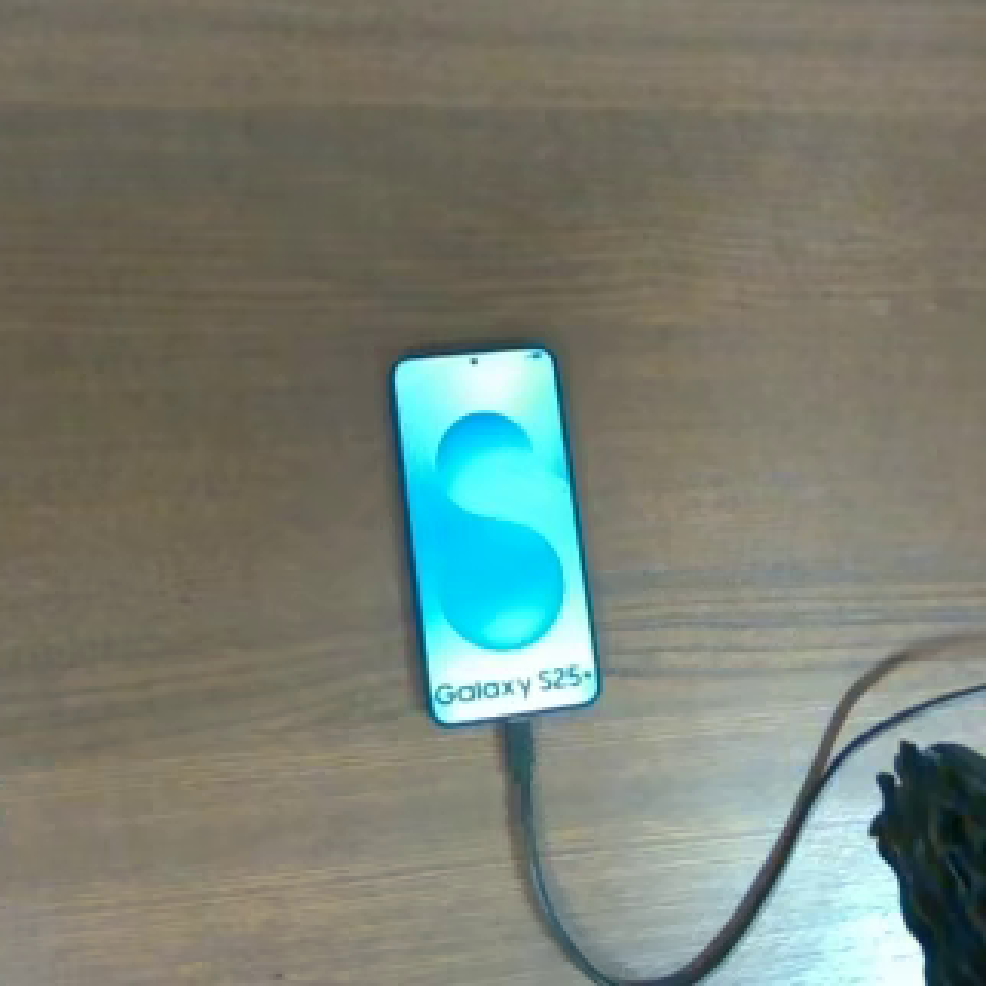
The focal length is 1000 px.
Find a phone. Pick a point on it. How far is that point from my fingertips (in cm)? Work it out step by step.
Where the fingertips would meet: pixel (438, 789), depth ≈ 9.5 cm
Phone: pixel (503, 620), depth ≈ 42.7 cm
Ahead = object depth − fingertip depth = 42.7 − 9.5 = 33.2 cm
Right of the fingertips ≈ 2.5 cm
Down from the fingertips ≈ 4.5 cm
Straight-line distance = √(ahead² + right² + down²) = √(33.2² + 2.5² + 4.5²) = 33.6 cm
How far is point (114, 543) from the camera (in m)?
0.411
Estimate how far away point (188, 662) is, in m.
0.408
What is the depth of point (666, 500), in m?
0.457
